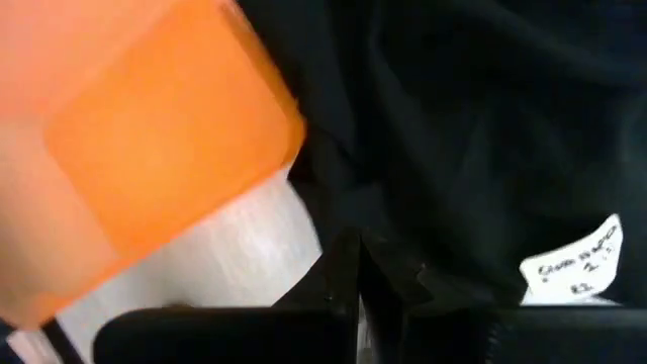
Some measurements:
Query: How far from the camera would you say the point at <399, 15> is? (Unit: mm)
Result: 137 millimeters from the camera.
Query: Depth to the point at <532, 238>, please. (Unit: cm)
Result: 15.7 centimeters or so.
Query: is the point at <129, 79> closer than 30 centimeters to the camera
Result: Yes.
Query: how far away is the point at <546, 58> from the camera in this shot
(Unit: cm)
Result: 12.3 centimeters, roughly.
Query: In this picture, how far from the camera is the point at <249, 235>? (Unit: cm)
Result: About 21.1 centimeters.
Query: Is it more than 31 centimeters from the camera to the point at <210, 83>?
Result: No.
